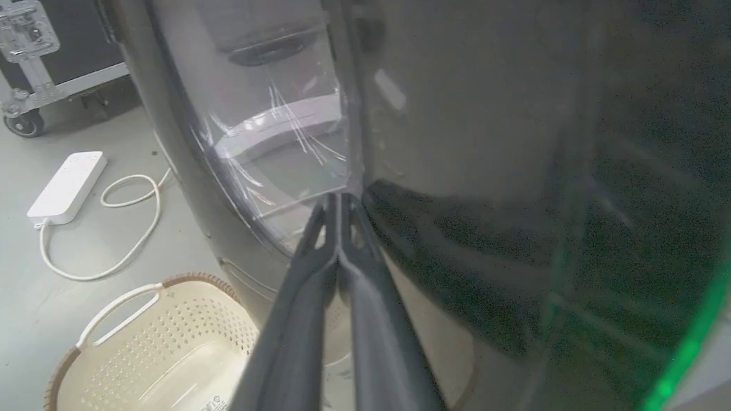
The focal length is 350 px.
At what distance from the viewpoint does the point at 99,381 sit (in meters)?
0.420

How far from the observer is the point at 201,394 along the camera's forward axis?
0.499 m

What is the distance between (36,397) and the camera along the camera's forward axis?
18.57 inches

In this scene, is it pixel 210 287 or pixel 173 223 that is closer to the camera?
pixel 210 287

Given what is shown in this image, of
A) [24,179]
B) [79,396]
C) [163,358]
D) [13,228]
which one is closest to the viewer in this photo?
[79,396]

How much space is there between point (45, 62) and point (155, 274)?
66.7 cm

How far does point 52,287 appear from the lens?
23.58 inches

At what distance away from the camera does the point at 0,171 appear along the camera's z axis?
2.650 feet

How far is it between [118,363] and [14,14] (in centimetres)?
85.7

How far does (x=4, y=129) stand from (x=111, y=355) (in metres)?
1.081

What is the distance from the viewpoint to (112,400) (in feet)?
1.447

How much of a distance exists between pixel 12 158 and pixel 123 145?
319 millimetres

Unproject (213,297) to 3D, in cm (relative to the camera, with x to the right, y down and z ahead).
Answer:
(-22.2, 13.4, 48.5)

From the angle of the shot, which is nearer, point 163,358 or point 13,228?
point 163,358

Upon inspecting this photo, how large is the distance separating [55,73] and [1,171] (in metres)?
0.316

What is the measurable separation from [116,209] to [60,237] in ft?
0.406

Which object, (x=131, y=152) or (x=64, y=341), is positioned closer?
(x=64, y=341)

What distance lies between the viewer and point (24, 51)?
71.5cm

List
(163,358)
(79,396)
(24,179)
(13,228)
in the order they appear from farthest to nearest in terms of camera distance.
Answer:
(24,179), (13,228), (163,358), (79,396)

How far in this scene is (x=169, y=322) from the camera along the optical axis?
48.9 cm

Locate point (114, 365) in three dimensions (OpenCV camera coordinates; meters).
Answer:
(-0.341, 0.219, 0.437)

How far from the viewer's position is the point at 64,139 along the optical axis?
928 mm

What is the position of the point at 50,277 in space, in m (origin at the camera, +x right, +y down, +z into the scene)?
(-0.625, 0.147, 0.613)
